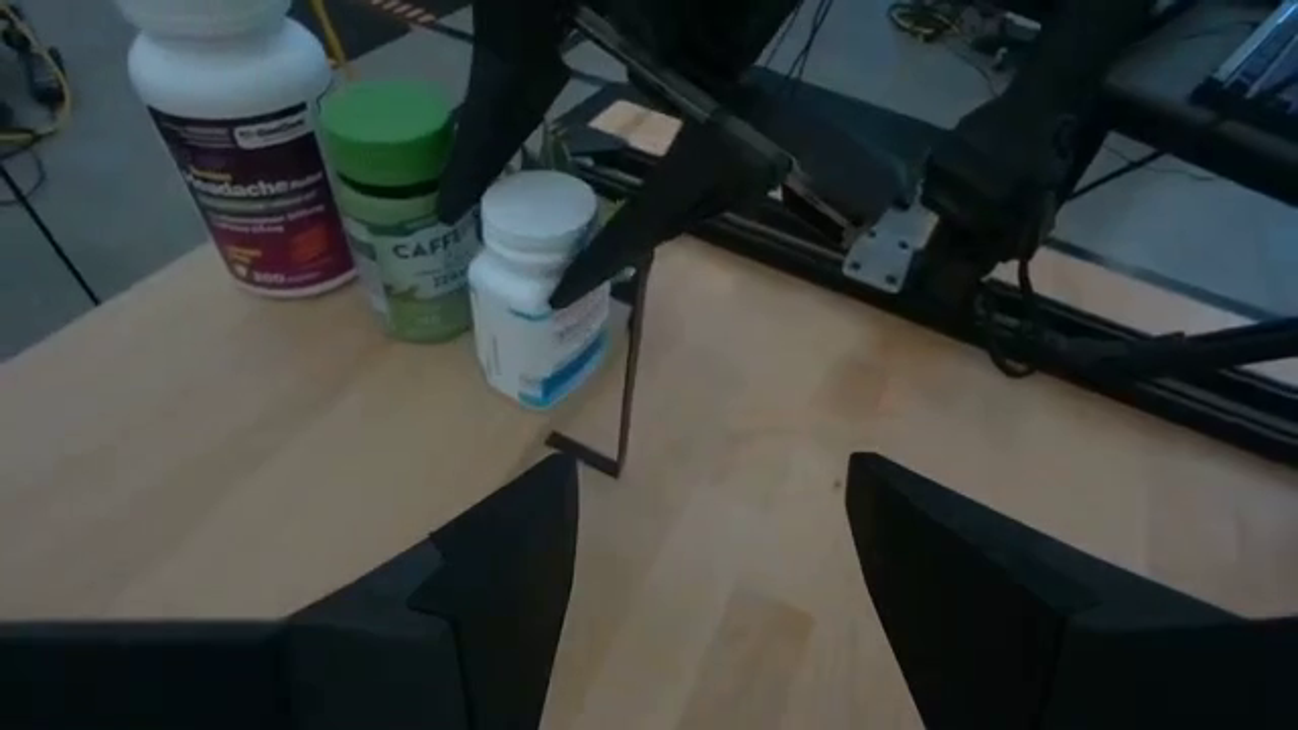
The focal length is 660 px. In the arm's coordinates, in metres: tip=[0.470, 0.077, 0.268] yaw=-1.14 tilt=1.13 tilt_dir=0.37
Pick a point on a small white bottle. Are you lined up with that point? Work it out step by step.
Small white bottle: at (540, 305)
Spot straight below the gripper: below the image
Error right in the image ≈ -0.044 m
Error up in the image ≈ 0.119 m
Image right, in the arm's axes = (cos(yaw), sin(yaw)) = (cos(-1.14), sin(-1.14)) = (0.418, -0.909)
Image up, in the arm's axes = (-sin(yaw), cos(yaw)) = (0.909, 0.418)
Move = error right × image right + error up × image up = -0.044 × (0.418, -0.909) + 0.119 × (0.909, 0.418) = (0.090, 0.090) m
New position = tip + move = (0.470, 0.077) + (0.090, 0.090) = (0.560, 0.167) m
Distance to move = √(0.090² + 0.090²) = 0.127 m
Lined up (within 0.02 m)? 0.127 ≥ 0.02, so no
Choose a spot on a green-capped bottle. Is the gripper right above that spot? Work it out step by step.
Green-capped bottle: at (396, 203)
Spot straight below the gripper: below the image
Error right in the image ≈ -0.098 m
Error up in the image ≈ 0.143 m
Image right, in the arm's axes = (cos(yaw), sin(yaw)) = (cos(-1.14), sin(-1.14)) = (0.418, -0.909)
Image up, in the arm's axes = (-sin(yaw), cos(yaw)) = (0.909, 0.418)
Move = error right × image right + error up × image up = -0.098 × (0.418, -0.909) + 0.143 × (0.909, 0.418) = (0.089, 0.149) m
New position = tip + move = (0.470, 0.077) + (0.089, 0.149) = (0.559, 0.226) m
Distance to move = √(0.089² + 0.149²) = 0.174 m
Lined up (within 0.02 m)? 0.174 ≥ 0.02, so no
